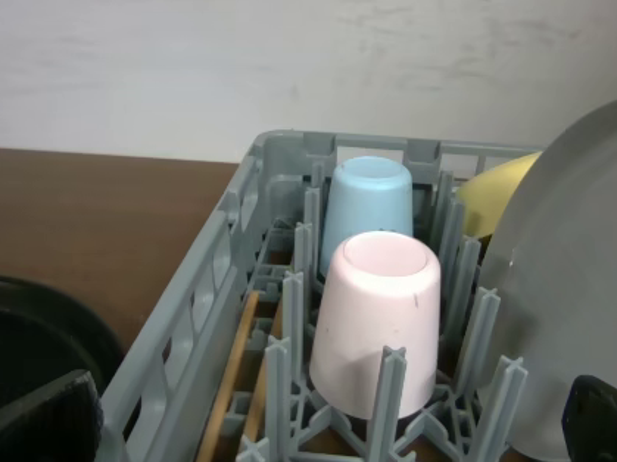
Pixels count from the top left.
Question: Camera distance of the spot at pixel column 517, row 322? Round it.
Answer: approx. 30 centimeters

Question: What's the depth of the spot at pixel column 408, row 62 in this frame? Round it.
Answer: approx. 55 centimeters

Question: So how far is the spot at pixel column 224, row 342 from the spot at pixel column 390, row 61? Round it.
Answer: approx. 39 centimeters

